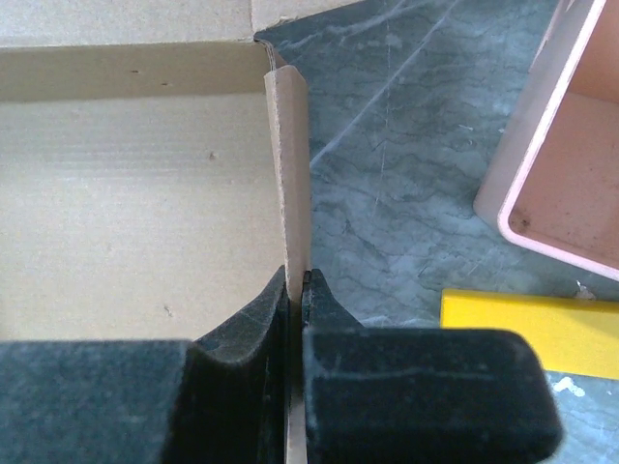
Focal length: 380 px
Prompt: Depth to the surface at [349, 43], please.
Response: About 18.4 centimeters

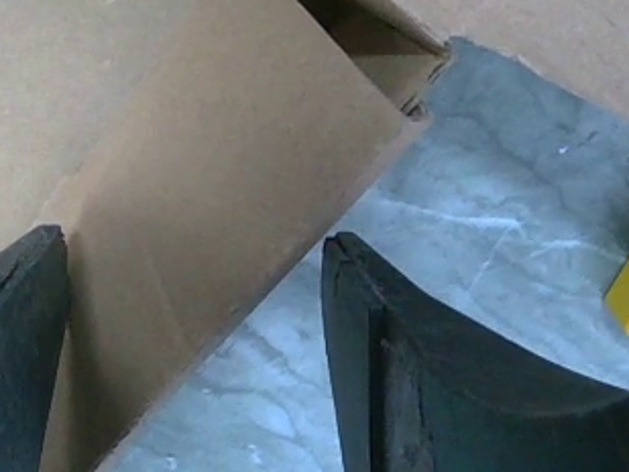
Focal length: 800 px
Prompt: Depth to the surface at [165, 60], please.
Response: About 15.6 centimeters

